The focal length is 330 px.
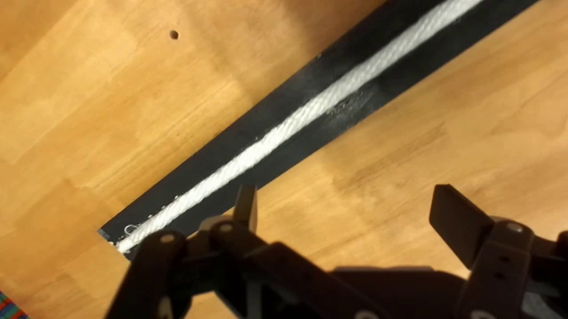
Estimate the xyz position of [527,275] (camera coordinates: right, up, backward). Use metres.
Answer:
(0.064, -0.030, -0.086)

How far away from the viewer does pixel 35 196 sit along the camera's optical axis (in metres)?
0.451

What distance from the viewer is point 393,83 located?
0.894 ft

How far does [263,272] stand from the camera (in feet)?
0.287

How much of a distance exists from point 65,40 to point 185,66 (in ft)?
0.456

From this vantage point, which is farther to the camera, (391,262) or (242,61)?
(391,262)

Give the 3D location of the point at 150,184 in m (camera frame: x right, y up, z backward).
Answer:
(-0.173, -0.030, -0.416)

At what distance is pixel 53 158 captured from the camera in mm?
422

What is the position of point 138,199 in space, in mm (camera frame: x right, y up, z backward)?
(-160, -41, -354)

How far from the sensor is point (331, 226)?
15.76 inches

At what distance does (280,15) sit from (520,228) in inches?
10.83

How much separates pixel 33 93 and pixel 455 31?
454 millimetres

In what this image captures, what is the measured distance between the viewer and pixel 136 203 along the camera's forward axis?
0.357 metres

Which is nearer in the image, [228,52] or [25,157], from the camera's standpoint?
[228,52]

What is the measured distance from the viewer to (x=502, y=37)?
29.7cm

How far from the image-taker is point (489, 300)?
0.073 m

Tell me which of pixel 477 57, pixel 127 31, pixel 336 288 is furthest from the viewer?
pixel 127 31

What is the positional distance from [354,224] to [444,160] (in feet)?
0.412

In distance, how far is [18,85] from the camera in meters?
0.388

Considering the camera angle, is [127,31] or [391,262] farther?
[391,262]

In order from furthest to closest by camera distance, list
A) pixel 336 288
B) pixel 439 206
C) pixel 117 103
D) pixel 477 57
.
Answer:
pixel 117 103 → pixel 477 57 → pixel 439 206 → pixel 336 288

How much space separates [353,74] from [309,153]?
0.081 meters

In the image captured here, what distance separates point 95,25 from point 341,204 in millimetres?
335
